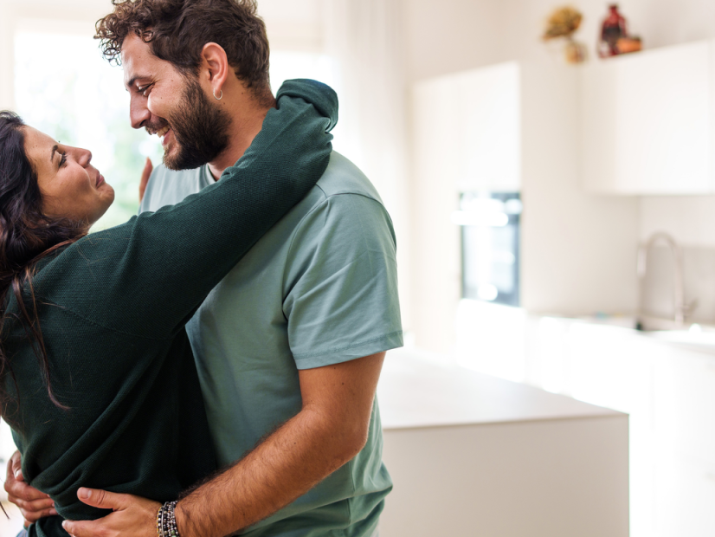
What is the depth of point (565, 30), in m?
4.34
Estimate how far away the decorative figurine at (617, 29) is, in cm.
419.5
